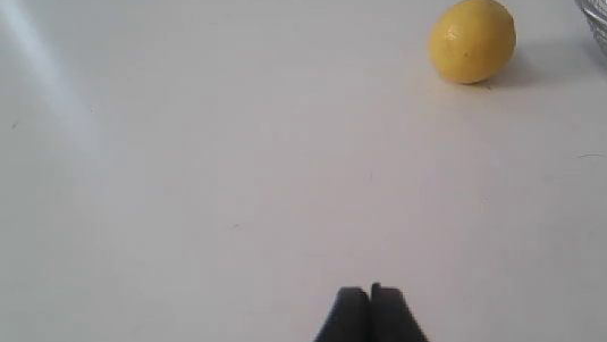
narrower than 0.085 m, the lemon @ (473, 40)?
Yes
